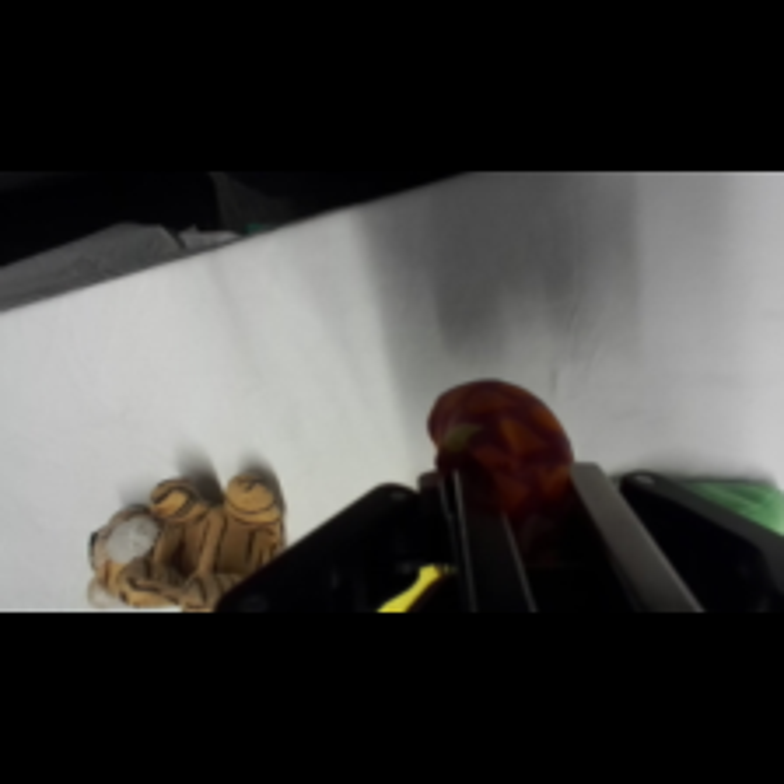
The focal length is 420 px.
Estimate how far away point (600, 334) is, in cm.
22.8
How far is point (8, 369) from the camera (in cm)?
29.9
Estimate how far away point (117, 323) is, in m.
0.274
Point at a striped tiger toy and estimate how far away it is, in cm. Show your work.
Position in the image: (187, 551)
Edge pixels: (92, 544), (281, 544)
Size in pixels = 281 − 92 = 189 px
Real size ≈ 12.0 cm
Distance = focal length × real size / size in pixels = 420 × 12.0 / 189 = 26.7 cm
